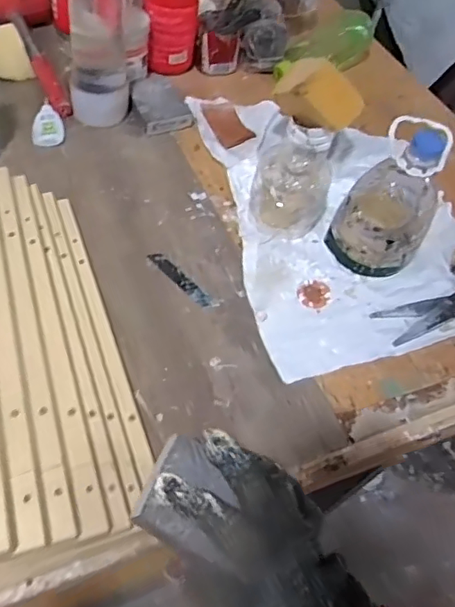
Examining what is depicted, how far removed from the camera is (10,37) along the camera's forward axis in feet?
2.417

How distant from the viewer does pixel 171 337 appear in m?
0.559

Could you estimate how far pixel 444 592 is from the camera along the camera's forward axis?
4.156 ft

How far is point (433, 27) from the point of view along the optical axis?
4.501ft

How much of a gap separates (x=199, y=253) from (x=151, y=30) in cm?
38.2

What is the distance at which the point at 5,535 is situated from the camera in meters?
0.332

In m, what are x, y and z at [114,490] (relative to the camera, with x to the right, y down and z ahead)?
(-0.089, 0.146, 0.416)

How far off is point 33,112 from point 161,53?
21.7cm

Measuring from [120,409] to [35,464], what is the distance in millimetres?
111

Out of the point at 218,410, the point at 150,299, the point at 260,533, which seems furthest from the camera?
the point at 150,299

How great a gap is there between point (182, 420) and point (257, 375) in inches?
3.60

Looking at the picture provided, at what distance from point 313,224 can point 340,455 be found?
11.26 inches

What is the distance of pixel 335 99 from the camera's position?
0.625 meters

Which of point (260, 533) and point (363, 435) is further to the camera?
point (363, 435)

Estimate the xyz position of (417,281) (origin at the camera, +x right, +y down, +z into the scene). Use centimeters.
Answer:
(21.7, -2.6, 62.6)

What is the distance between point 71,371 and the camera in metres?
0.456

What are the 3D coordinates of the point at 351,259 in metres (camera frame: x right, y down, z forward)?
(0.146, -0.053, 0.639)

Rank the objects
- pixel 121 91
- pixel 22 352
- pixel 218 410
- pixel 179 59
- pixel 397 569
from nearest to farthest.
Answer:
pixel 22 352 < pixel 218 410 < pixel 121 91 < pixel 179 59 < pixel 397 569

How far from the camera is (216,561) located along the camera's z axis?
0.358 metres

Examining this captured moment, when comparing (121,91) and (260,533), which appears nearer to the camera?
(260,533)

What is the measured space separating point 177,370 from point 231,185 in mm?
281

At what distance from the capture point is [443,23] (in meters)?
1.342

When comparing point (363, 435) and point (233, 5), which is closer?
point (363, 435)
